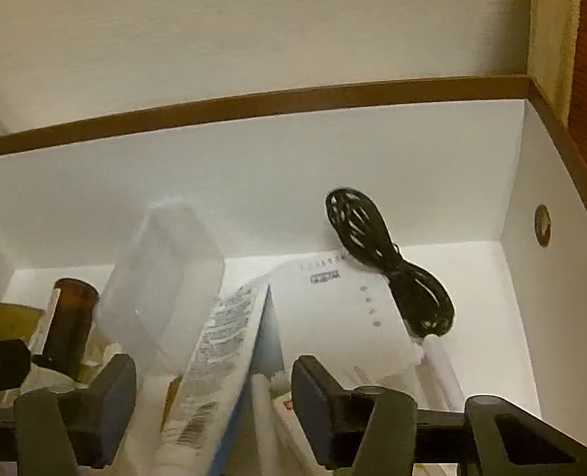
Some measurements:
Between point 499,411 and point 219,235, the lens is nearest to point 499,411.
As for point 407,70 and point 99,282, the farther away is point 407,70.
From the viewpoint of this photo, point 118,39 is 0.406 metres away.
In this image, the depth of point 272,367 is roughly 0.240 metres.
